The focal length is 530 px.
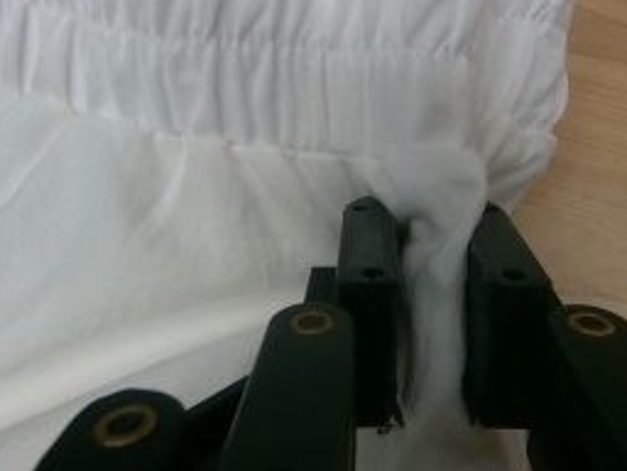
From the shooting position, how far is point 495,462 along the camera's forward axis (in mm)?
79

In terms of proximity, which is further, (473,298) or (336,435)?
(473,298)

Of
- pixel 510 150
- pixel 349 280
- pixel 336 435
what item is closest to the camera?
pixel 336 435

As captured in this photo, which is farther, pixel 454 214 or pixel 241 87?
pixel 241 87

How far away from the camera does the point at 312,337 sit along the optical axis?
6.6 centimetres

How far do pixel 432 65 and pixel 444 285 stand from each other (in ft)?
0.15

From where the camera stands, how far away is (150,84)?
0.449 feet

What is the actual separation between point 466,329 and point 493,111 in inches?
1.86

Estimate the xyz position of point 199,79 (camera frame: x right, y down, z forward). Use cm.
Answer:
(-2.7, -3.8, 13.2)

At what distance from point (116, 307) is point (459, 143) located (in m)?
0.08

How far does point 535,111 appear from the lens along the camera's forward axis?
0.10 metres

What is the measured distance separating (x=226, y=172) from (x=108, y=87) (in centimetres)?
4.3

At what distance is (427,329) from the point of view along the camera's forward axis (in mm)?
84

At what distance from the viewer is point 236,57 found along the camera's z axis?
0.421 feet

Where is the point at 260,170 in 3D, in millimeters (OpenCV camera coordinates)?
(-12, -15, 124)

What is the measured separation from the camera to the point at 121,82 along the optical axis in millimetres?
140

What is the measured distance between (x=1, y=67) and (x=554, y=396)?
6.25 inches

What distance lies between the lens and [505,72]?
105mm

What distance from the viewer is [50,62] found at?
0.15 m

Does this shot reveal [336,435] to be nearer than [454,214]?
Yes

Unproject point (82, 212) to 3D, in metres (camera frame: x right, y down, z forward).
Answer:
(-0.052, -0.005, 0.127)

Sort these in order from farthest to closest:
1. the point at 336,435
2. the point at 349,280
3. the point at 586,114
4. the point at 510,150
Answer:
the point at 586,114 > the point at 510,150 > the point at 349,280 > the point at 336,435

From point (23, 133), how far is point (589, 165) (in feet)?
0.46
